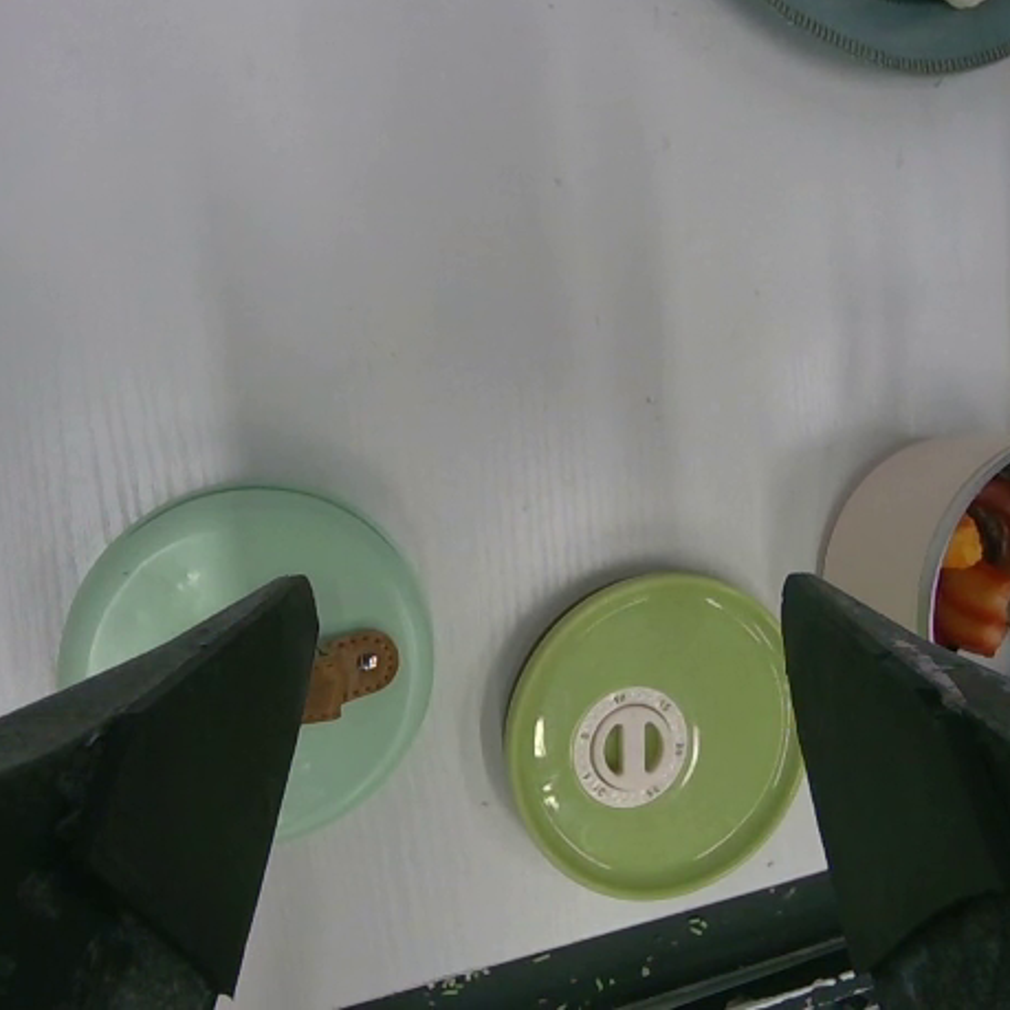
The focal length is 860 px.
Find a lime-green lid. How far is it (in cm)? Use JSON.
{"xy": [648, 729], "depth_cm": 29.9}
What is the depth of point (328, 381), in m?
0.270
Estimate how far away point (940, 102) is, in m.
0.333
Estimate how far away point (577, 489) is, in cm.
29.7
